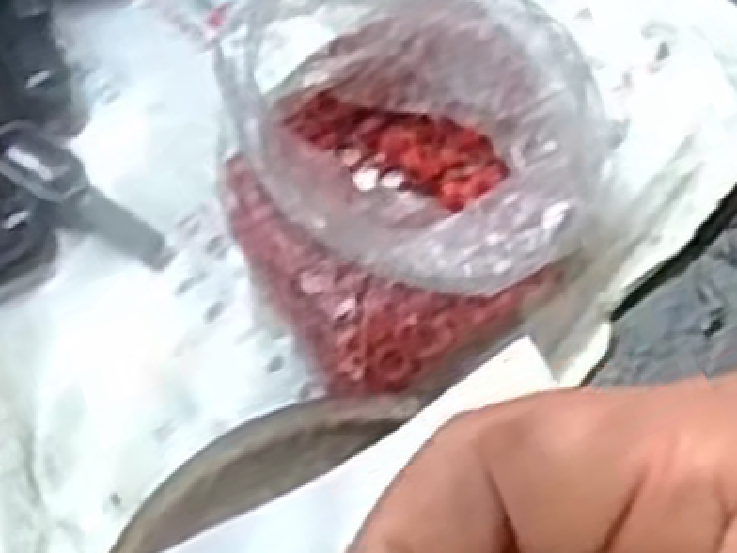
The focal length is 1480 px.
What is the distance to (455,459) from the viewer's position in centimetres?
20.3

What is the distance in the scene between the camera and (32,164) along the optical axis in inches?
12.77

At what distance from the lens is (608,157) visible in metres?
0.312

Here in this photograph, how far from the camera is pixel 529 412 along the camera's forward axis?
20.2 centimetres

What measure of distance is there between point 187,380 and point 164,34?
85 mm

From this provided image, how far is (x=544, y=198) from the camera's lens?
289 mm

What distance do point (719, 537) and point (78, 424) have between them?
0.515 ft

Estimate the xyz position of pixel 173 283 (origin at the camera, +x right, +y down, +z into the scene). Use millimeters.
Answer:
(-42, 1, 320)

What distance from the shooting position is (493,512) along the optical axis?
0.202 metres

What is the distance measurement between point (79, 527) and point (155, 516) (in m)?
0.029

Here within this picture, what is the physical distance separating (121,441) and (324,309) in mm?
52

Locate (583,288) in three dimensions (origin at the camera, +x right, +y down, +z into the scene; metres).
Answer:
(0.046, 0.002, 0.313)

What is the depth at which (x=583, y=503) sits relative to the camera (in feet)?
0.648

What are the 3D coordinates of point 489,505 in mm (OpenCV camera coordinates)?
(16, 31, 201)

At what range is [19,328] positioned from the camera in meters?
0.322

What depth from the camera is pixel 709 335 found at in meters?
0.308
